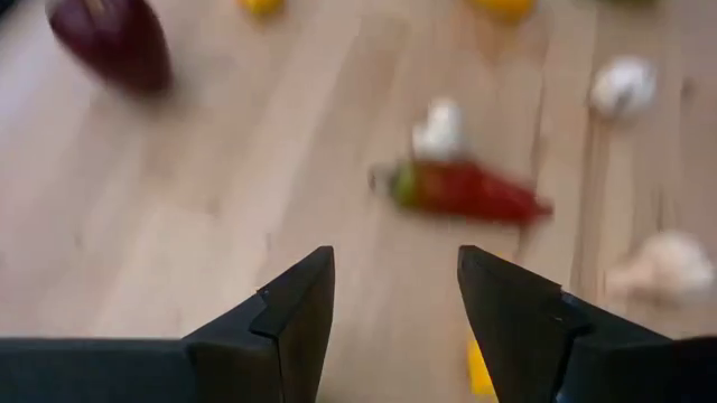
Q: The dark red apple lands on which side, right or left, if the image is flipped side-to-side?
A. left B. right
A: B
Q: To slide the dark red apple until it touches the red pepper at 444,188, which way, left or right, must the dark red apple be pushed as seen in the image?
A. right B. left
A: A
